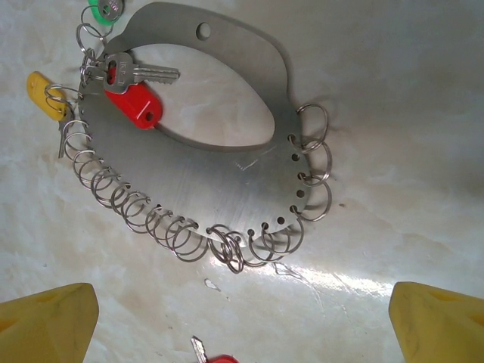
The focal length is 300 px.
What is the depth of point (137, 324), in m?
0.231
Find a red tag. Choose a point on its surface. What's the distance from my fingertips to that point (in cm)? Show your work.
Where the fingertips would meet: pixel (244, 297), depth ≈ 9.3 cm
Red tag: pixel (138, 103), depth ≈ 18.2 cm
Ahead = object depth − fingertip depth = 18.2 − 9.3 = 8.9 cm
Right of the fingertips ≈ -6.4 cm
Down from the fingertips ≈ -8.5 cm
Straight-line distance = √(ahead² + right² + down²) = √(8.9² + (-6.4)² + (-8.5)²) = 13.9 cm
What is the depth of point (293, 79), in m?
0.145
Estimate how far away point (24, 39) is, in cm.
22.6
